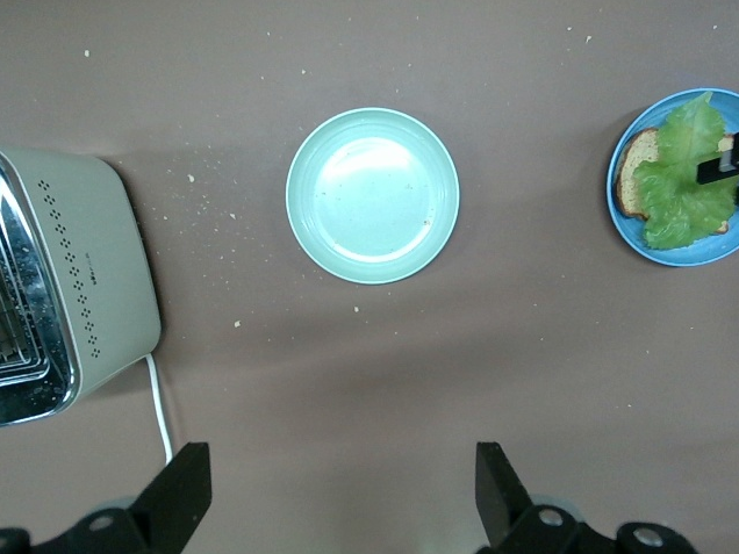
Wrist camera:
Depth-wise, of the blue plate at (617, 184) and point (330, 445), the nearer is the blue plate at (617, 184).
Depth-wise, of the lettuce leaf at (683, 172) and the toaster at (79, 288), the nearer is the toaster.
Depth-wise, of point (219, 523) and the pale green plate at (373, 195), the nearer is the pale green plate at (373, 195).
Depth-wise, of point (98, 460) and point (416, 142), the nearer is point (416, 142).
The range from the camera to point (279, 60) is 51.3 centimetres.
